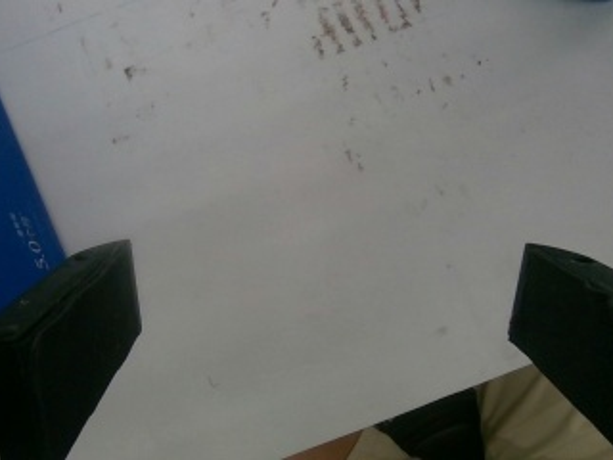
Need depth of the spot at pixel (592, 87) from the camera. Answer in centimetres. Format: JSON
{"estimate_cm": 26.7}
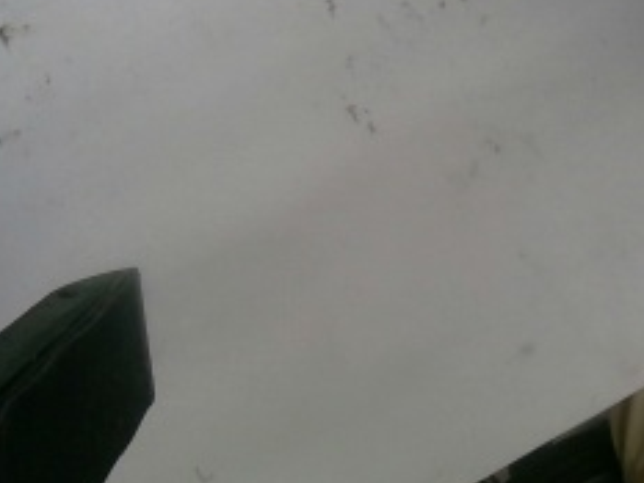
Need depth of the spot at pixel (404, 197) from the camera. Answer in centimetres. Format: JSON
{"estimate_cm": 24.9}
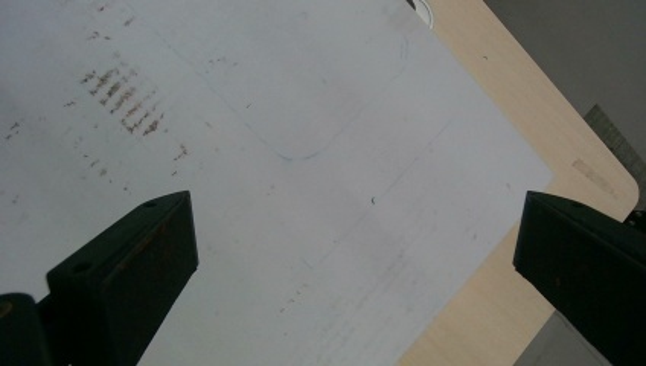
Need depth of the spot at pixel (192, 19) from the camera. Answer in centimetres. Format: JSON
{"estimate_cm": 29.7}
